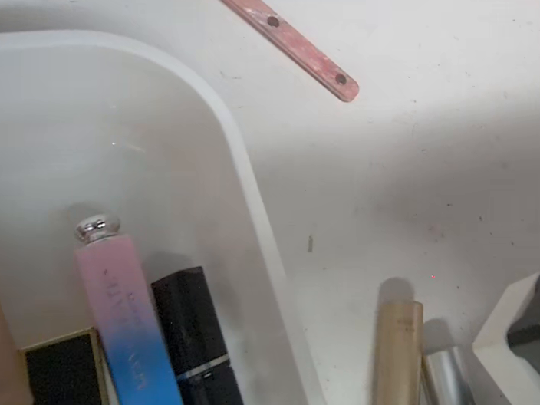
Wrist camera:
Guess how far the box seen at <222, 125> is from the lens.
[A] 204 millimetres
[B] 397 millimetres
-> A
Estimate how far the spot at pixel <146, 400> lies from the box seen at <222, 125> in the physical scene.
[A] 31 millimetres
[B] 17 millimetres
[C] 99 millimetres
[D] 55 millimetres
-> C
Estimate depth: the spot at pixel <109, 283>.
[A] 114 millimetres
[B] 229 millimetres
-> B
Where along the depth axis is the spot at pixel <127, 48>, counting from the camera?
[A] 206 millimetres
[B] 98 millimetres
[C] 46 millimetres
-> A
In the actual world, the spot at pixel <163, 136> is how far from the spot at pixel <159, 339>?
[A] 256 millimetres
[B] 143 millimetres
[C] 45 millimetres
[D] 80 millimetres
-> D
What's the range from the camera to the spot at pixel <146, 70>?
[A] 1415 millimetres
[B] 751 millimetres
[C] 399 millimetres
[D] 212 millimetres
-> D
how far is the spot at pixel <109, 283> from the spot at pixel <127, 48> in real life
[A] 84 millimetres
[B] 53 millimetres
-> A
